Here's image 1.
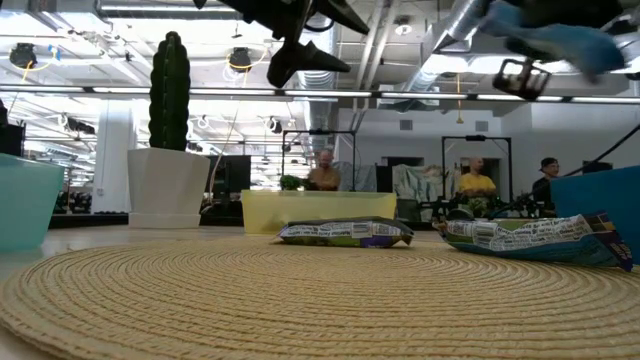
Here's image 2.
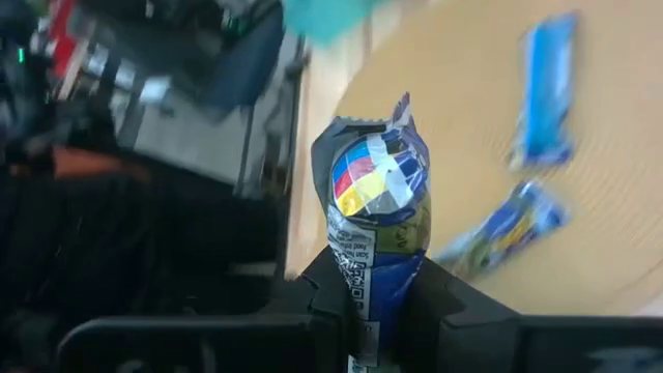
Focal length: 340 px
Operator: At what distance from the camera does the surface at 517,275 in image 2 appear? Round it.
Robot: 25 cm
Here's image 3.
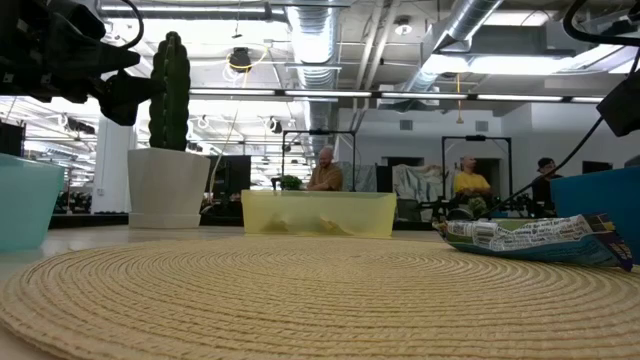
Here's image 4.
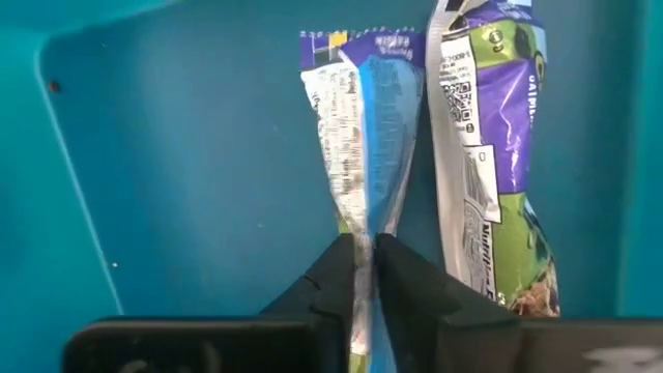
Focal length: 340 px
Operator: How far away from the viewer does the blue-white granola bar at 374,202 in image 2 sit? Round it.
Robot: 6 cm
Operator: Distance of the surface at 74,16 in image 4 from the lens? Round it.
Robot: 13 cm
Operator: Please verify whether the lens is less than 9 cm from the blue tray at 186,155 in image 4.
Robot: no
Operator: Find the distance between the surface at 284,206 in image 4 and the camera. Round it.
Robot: 13 cm
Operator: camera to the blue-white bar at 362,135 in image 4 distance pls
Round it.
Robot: 10 cm
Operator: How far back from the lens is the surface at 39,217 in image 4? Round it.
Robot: 15 cm
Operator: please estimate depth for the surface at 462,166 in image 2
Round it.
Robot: 30 cm
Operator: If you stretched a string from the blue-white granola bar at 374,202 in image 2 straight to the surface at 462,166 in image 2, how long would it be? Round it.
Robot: 26 cm
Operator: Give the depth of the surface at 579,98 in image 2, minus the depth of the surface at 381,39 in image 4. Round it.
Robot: 15 cm
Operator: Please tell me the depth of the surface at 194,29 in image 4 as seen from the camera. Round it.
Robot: 12 cm
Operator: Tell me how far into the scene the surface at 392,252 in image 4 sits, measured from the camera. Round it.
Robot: 9 cm
